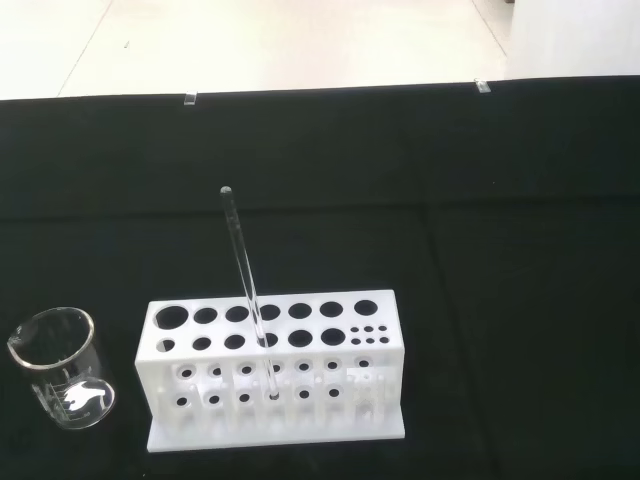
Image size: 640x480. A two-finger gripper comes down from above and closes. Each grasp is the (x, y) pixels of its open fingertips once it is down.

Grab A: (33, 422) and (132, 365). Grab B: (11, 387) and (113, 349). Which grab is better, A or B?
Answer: B

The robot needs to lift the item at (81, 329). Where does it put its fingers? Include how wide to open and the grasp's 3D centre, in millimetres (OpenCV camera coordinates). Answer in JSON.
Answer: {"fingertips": [[8, 382], [112, 336]], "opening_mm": 90, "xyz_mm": [-230, 104, 543]}

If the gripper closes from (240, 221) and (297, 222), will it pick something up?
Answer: No

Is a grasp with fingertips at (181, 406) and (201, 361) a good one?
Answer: No

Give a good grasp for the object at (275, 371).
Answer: [[200, 213], [268, 216]]

